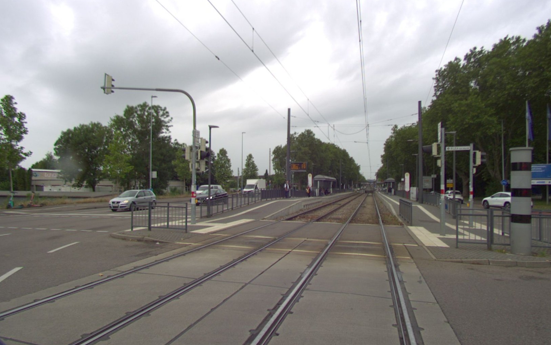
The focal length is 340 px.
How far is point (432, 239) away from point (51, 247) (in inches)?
422

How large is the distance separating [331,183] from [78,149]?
45891 mm

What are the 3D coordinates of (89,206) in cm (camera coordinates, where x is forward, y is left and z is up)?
(2751, 1536, -275)

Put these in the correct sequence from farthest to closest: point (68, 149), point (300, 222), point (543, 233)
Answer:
1. point (68, 149)
2. point (300, 222)
3. point (543, 233)

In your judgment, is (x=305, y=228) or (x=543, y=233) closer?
(x=543, y=233)

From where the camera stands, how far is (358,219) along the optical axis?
1889 cm

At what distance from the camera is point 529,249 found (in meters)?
7.96

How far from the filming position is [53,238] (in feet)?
33.6

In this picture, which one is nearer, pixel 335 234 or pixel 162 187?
pixel 335 234

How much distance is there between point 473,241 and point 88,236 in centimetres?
1183

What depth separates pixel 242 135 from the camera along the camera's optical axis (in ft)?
223

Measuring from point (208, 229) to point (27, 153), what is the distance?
23129mm

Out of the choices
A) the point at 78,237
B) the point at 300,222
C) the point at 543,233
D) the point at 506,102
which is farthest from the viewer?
the point at 506,102

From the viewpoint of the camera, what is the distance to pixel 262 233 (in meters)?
11.5

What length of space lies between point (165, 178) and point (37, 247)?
55278 millimetres

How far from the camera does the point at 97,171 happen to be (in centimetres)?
5830

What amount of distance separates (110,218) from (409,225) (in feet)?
49.6

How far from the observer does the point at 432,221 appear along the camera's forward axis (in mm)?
17226

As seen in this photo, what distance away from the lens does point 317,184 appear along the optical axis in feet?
172

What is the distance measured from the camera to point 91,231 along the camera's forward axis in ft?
39.9

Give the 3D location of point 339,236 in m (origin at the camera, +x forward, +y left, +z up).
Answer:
(11.14, -2.07, -2.03)

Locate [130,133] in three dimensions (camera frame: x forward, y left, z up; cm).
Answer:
(5754, 2493, 650)

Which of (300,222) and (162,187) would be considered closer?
(300,222)
